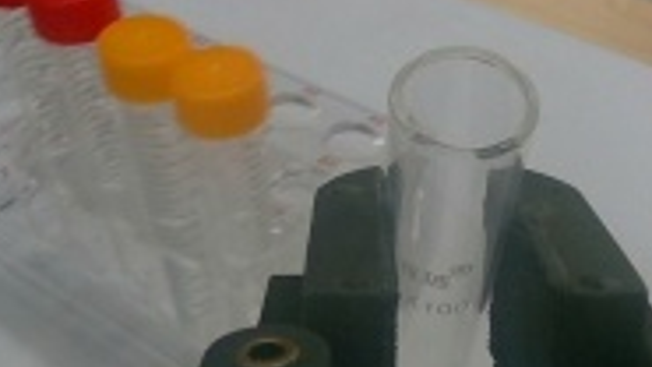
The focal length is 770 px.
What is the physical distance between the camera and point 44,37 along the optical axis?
0.608 feet

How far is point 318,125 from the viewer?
23.6 cm

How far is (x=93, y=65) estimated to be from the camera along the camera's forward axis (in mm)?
189

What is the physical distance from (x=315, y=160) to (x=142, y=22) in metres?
0.065

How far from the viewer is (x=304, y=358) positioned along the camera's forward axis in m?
0.070

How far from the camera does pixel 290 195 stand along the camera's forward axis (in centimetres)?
21.2

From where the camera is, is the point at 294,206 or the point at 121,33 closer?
the point at 121,33

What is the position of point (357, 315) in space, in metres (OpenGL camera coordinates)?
(0.003, -0.013, -0.075)

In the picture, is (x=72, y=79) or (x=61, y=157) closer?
(x=72, y=79)

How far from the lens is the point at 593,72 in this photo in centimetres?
37.6

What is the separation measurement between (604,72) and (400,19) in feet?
0.361

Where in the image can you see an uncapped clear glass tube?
[452, 174]

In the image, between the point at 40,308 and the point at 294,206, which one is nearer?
the point at 294,206

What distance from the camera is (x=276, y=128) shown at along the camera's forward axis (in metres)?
0.237

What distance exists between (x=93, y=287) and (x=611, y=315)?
0.781 ft

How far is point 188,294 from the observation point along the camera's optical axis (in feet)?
0.731

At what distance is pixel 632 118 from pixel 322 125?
183 mm

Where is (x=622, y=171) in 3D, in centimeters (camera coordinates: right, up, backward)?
(12.8, 0.5, -32.3)
